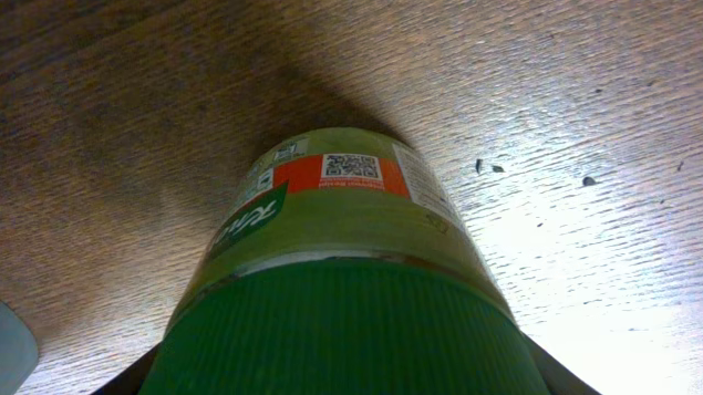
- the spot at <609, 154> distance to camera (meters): 0.109
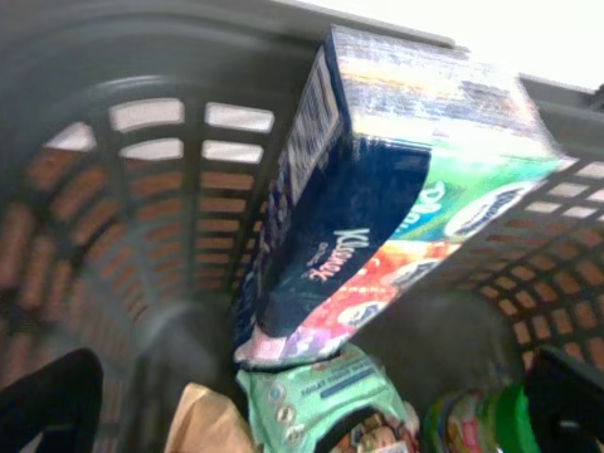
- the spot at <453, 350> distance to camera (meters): 0.393
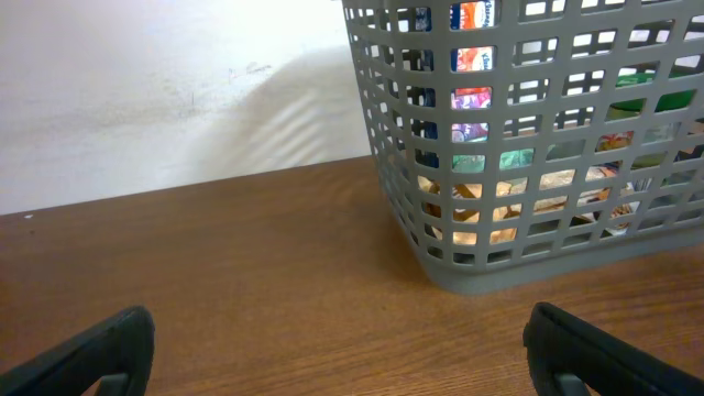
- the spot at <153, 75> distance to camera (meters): 0.526
